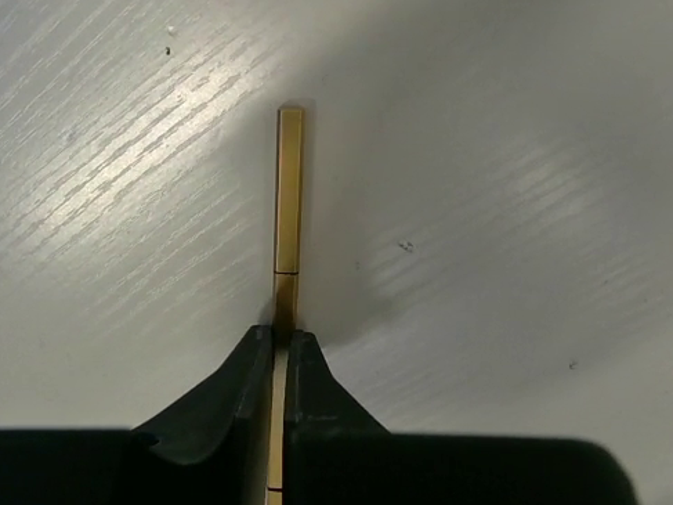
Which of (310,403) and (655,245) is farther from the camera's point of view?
(655,245)

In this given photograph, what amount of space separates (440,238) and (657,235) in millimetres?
55

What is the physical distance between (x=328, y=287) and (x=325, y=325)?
0.038 feet

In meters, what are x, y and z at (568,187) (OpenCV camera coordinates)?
(0.056, -0.016, 0.137)

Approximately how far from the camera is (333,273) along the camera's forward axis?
14.2 cm

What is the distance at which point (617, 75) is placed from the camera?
12.8 centimetres

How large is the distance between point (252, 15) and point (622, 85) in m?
0.084

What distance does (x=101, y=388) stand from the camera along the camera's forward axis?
15.3 cm

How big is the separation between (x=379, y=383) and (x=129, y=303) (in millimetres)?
74

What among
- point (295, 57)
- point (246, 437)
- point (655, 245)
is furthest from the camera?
point (655, 245)

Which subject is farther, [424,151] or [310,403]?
[424,151]

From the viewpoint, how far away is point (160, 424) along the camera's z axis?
80mm

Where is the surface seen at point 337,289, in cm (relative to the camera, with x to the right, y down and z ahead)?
(0.0, 1.0, 14.4)

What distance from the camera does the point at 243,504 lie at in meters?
0.073

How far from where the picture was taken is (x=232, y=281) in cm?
14.2

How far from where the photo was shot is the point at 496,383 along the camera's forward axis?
15.8cm

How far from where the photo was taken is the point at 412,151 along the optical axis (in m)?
0.132

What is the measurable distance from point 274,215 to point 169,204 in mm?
26

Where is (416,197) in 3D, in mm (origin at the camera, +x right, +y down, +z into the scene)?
(19, -13, 136)

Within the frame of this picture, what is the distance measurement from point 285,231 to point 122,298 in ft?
0.159

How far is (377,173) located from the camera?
133 mm

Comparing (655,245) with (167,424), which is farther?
(655,245)

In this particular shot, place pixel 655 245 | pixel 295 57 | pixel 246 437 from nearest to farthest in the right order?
pixel 246 437 < pixel 295 57 < pixel 655 245
